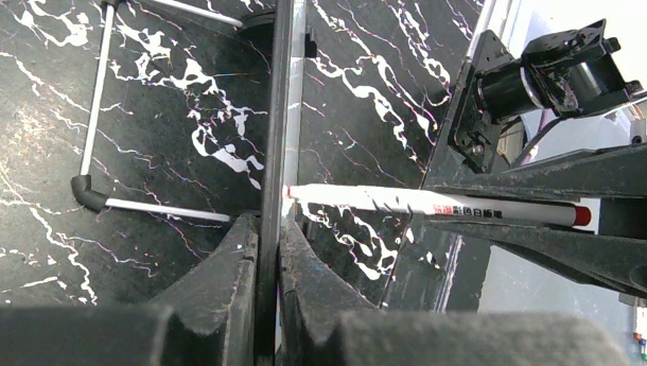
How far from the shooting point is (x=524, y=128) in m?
0.618

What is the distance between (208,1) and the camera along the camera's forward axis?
0.350 m

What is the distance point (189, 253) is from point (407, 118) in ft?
0.896

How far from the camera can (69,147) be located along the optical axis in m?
0.265

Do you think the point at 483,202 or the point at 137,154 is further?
the point at 137,154

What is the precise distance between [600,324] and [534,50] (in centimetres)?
39.8

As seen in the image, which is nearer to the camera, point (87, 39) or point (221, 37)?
point (87, 39)

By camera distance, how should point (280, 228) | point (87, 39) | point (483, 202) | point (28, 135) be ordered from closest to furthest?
point (280, 228), point (483, 202), point (28, 135), point (87, 39)

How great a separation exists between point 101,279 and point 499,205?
0.725 ft

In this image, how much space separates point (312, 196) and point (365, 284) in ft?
0.717

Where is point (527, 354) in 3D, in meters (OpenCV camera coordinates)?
(0.014, 0.012, 0.033)

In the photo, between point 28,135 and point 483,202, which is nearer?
point 483,202

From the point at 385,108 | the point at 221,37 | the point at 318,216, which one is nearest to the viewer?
the point at 221,37

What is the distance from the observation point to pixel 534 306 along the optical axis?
56.0 cm

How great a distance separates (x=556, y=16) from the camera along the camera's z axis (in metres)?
0.761

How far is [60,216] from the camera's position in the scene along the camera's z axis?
0.837 ft

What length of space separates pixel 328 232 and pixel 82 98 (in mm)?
212

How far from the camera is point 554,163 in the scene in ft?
0.694

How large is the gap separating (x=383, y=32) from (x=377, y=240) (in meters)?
0.217

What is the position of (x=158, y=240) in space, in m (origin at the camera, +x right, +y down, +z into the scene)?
(-0.108, 0.037, 0.290)

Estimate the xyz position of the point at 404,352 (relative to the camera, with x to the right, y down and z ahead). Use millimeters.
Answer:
(5, 12, 32)

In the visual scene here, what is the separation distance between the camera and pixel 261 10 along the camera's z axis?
382 millimetres

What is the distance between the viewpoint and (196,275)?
0.297 feet
